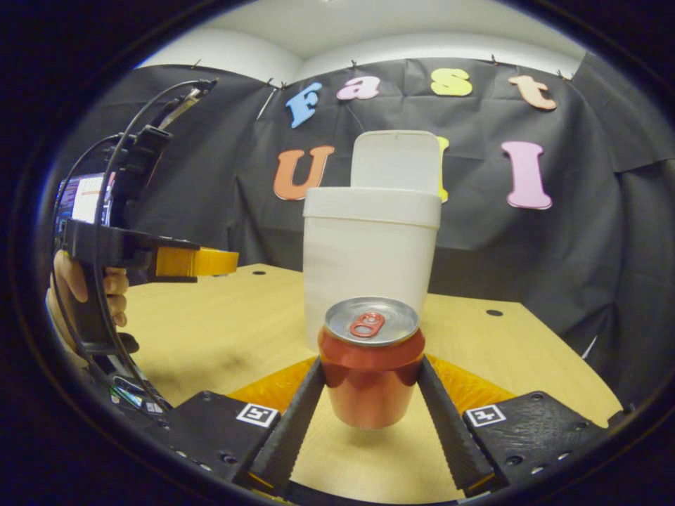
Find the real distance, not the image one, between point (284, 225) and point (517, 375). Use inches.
39.7 in
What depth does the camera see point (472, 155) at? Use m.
0.621 m
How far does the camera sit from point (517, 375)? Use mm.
236 mm
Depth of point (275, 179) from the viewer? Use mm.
1011 mm
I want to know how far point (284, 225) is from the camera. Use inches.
39.0 in
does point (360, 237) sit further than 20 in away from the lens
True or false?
False
